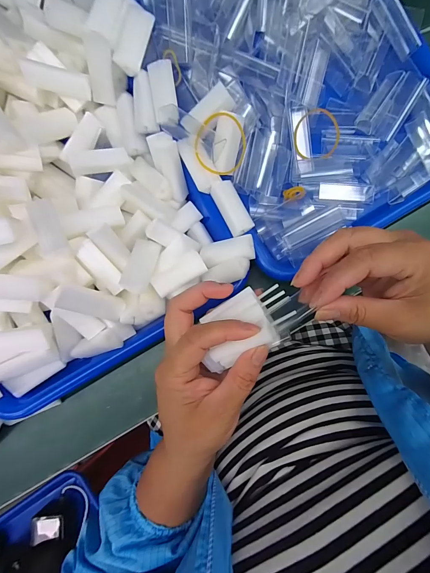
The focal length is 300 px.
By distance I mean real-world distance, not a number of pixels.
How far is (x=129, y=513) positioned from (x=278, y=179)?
33.1cm

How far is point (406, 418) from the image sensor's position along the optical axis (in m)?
0.20

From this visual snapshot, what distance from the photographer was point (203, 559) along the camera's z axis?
193 mm

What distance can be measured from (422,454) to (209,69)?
0.34 m

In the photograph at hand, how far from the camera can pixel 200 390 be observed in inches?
8.24

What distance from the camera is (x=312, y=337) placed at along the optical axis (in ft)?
1.33

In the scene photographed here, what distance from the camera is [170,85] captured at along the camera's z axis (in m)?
0.28

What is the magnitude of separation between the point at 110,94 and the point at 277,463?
1.143ft

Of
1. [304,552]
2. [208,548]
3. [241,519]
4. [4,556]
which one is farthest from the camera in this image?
[4,556]

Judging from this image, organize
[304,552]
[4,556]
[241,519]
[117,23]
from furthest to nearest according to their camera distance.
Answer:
[4,556] → [117,23] → [241,519] → [304,552]

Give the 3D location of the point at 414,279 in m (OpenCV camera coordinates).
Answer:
(0.127, -0.003, 0.171)

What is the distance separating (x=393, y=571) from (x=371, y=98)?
1.222ft

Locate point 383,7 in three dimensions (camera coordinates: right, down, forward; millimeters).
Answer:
(156, -248, 272)

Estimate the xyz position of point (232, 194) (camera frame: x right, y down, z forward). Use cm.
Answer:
(2.0, -7.5, 26.5)

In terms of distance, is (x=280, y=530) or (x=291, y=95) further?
(x=291, y=95)

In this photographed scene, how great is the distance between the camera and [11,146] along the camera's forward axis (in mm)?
264

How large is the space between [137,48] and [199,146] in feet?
0.29

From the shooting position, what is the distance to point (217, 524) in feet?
0.70

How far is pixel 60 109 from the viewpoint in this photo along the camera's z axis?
0.31m

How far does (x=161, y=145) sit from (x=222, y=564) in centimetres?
31.1

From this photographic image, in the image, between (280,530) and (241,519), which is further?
(241,519)

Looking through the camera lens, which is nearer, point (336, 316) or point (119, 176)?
point (336, 316)

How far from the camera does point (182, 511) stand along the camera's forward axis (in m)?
0.26
